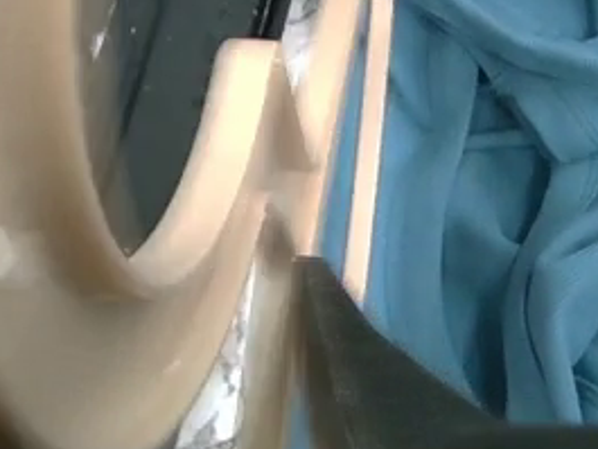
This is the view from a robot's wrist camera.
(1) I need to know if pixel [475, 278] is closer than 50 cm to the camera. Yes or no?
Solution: Yes.
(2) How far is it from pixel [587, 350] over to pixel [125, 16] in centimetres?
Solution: Straight-line distance, pixel [587, 350] to pixel [125, 16]: 22.3 cm.
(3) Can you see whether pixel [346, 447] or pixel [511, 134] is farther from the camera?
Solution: Of the two, pixel [346, 447] and pixel [511, 134], the farther is pixel [511, 134].
